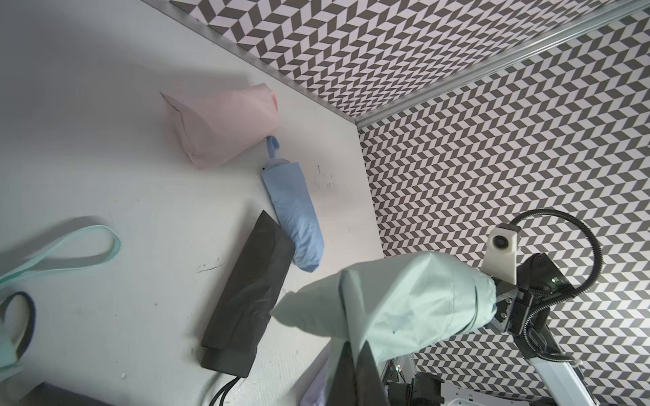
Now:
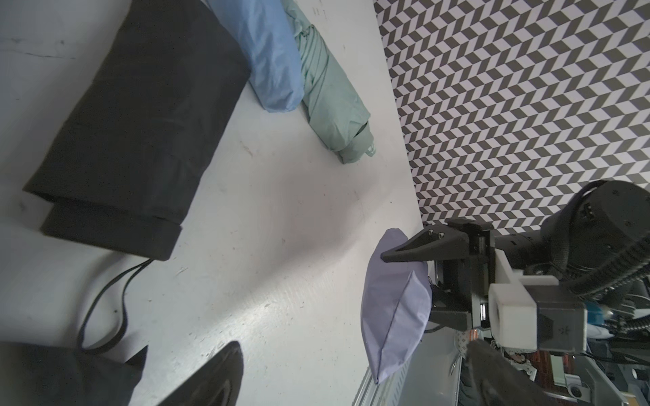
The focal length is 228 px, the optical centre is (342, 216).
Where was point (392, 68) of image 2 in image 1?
[375, 196]
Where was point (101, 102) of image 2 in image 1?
[234, 291]
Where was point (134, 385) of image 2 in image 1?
out of view
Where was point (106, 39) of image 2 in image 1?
[233, 249]
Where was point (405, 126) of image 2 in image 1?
[384, 237]
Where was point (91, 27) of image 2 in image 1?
[229, 246]
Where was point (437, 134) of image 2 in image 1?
[408, 247]
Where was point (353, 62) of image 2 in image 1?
[348, 205]
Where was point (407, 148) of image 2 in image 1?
[385, 253]
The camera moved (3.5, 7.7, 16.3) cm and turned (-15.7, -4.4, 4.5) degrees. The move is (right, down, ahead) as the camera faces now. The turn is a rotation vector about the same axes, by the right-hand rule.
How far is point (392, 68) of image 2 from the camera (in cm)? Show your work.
In image 1: (375, 196)
Lens distortion: small, but non-square pixels can throw off triangulation
Depth by eye ≈ 63.8 cm
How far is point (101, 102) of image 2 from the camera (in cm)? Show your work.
In image 1: (234, 291)
Lens distortion: small
Without the rotation = (234, 291) rotated by (15.7, 4.4, -4.5) degrees = (263, 232)
Disparity in x = 263 − 101 = 162 px
Pixels from centre = 263 − 342 = -79 px
Depth = (focal length × move right − pixels from centre × move ahead) / disparity = (228 × 3.5 − (-79) × 16.3) / 162 = (798 − (-1287.7)) / 162 = 2085.7 / 162 = 12.9 cm
